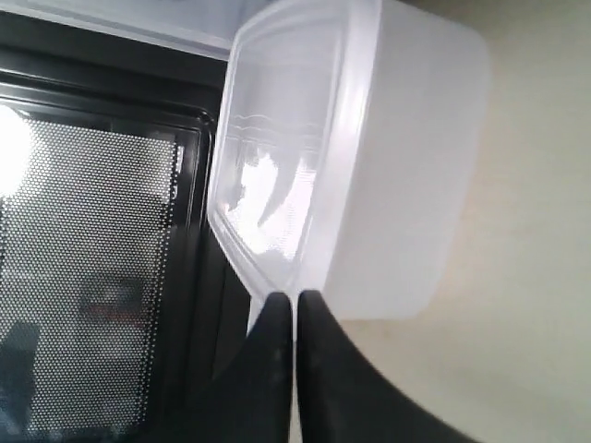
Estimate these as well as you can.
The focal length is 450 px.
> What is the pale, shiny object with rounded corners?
A white plastic container
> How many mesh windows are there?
There is one mesh window.
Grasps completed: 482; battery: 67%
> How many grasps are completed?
482 grasps are completed.
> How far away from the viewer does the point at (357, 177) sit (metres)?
0.150m
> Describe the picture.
A white plastic container sits on a beige surface next to a black panel with a dotted mesh window, with dark gripper fingers in the foreground.
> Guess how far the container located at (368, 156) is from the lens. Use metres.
0.151m
